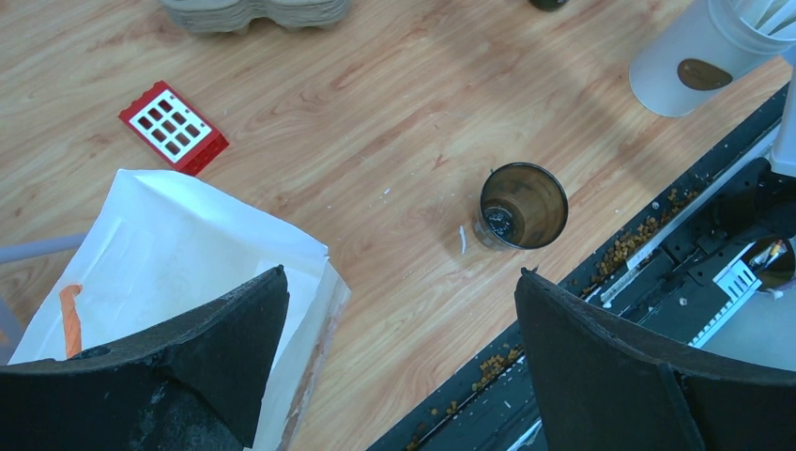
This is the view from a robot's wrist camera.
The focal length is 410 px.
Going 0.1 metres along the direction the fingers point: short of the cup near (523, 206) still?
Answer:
Yep
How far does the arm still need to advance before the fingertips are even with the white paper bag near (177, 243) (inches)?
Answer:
1.9
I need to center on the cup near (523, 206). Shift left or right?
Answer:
right
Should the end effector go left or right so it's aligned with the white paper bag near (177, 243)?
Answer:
left
